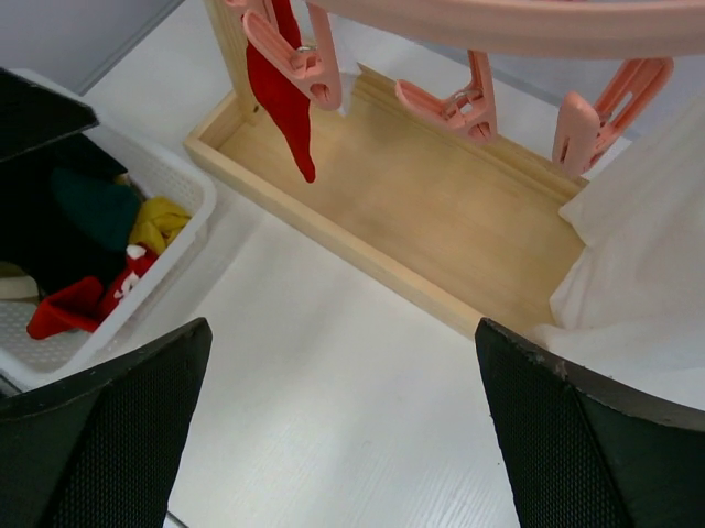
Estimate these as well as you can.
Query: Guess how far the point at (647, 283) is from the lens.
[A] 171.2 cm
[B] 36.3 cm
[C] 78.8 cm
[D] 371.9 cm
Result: [B] 36.3 cm
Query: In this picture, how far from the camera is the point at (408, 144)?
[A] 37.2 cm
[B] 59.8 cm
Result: [B] 59.8 cm
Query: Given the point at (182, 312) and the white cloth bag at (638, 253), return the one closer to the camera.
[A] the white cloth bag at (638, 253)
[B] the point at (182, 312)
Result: [A] the white cloth bag at (638, 253)
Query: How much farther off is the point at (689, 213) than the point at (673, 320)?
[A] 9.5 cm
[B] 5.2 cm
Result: [B] 5.2 cm
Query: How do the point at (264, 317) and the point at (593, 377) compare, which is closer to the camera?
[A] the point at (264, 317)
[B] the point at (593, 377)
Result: [B] the point at (593, 377)
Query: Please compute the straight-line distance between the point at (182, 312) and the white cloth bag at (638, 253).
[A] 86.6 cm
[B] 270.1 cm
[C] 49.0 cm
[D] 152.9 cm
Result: [C] 49.0 cm
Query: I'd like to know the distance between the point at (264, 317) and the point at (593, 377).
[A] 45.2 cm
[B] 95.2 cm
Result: [A] 45.2 cm
